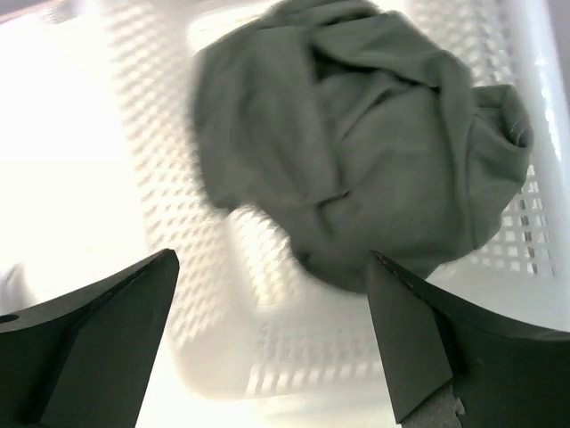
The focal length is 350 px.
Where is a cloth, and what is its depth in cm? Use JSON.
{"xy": [337, 122], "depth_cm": 24.1}
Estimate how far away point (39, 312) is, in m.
0.079
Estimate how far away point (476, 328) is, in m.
0.069
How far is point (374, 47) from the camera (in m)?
0.243
